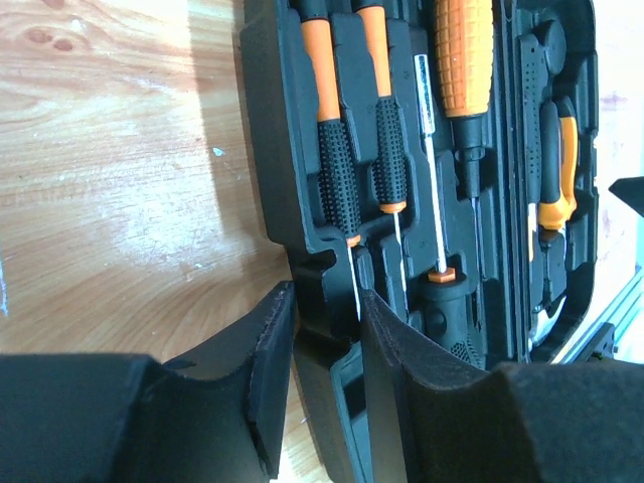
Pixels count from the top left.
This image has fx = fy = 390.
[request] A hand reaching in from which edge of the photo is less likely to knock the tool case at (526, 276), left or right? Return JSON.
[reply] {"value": "left"}
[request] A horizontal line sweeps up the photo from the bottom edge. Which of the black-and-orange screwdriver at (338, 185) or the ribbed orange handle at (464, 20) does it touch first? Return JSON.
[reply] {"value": "the black-and-orange screwdriver"}
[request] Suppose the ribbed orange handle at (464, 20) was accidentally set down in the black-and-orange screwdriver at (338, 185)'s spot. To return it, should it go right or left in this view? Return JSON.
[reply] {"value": "right"}
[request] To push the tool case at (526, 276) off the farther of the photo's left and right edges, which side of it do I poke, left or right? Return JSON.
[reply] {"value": "right"}
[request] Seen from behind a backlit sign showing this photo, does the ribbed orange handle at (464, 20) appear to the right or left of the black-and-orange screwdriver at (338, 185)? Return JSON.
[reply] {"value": "left"}
